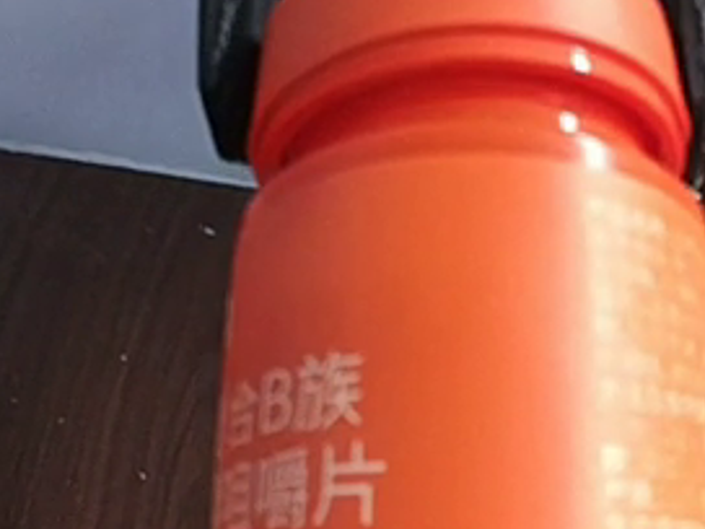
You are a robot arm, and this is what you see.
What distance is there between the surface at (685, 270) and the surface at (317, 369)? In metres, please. ~0.033 metres.
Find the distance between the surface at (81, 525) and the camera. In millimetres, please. ~411 millimetres.
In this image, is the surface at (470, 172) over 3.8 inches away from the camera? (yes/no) No.
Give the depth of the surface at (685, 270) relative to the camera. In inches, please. ~2.8 inches.
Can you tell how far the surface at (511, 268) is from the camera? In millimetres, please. ~66 millimetres.
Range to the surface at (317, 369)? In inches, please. ~2.7 inches.
